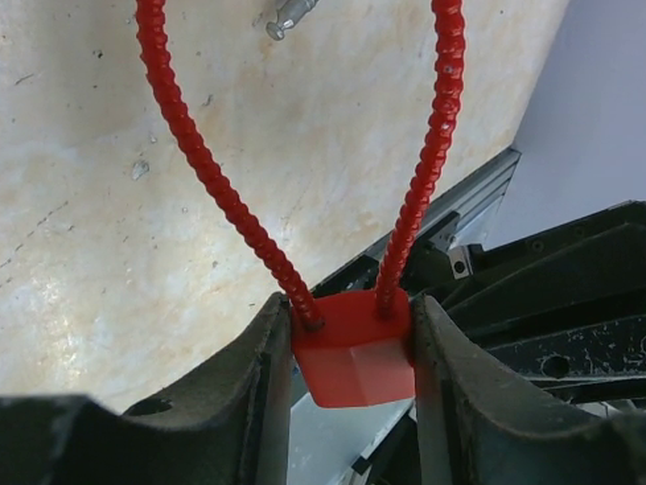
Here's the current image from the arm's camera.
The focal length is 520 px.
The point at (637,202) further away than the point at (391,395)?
yes

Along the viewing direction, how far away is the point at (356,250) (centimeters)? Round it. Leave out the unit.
46

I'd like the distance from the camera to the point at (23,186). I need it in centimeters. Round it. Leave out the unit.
19

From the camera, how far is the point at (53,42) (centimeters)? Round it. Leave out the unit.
17

